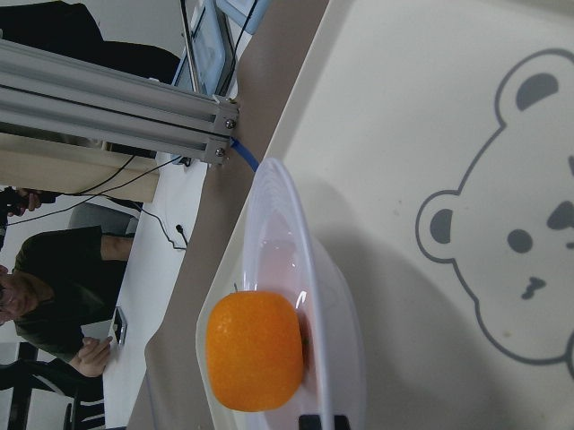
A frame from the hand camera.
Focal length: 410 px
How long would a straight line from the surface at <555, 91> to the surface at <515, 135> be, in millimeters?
22 millimeters
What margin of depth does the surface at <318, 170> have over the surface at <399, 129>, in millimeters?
63 millimeters
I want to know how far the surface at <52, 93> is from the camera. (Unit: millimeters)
361 millimeters
